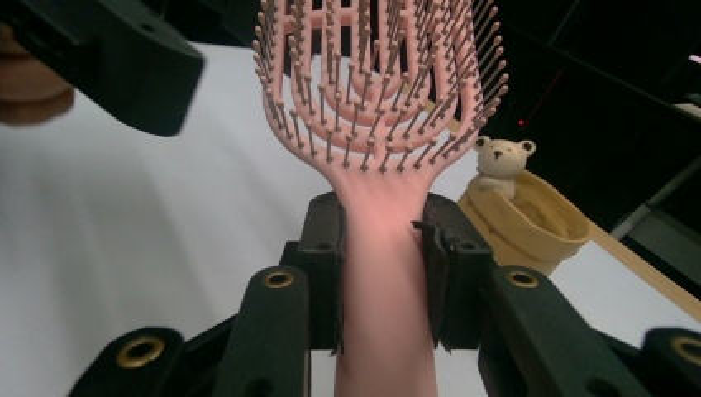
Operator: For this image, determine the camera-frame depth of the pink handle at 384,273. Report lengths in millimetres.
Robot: Approx. 85 mm.
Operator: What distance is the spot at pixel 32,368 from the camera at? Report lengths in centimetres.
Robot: Approx. 14.2 cm.
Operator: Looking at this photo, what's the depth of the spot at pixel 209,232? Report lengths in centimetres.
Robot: Approx. 22.1 cm.
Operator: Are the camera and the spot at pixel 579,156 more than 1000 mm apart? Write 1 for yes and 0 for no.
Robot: 1
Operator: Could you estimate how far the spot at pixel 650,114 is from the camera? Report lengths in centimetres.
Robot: Approx. 87.6 cm.
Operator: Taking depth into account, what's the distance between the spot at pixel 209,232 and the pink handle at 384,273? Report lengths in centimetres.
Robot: Approx. 16.5 cm.
